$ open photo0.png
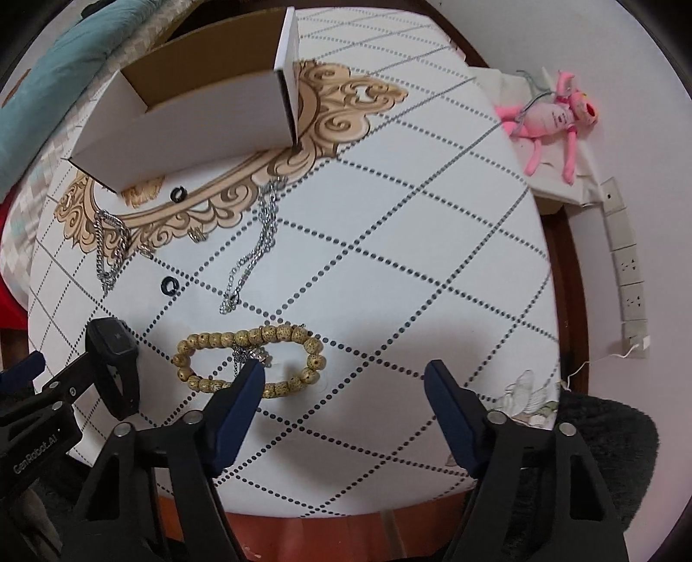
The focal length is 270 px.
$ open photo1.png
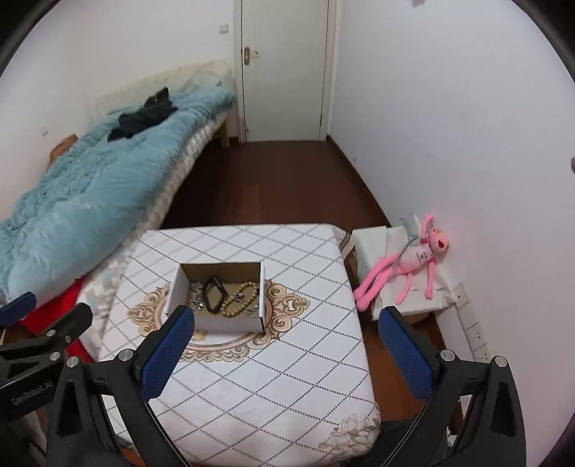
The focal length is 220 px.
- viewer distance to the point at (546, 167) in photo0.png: 17 inches
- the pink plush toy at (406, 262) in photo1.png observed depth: 30 inches
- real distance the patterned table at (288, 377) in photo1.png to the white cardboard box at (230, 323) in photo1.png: 5 inches
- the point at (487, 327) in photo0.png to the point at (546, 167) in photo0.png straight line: 23 inches
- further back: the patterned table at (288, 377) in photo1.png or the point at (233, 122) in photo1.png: The point at (233, 122) in photo1.png
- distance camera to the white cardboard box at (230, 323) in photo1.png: 14 inches
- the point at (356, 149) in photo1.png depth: 59 inches
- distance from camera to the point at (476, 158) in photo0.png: 7 inches
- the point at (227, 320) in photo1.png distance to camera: 14 inches
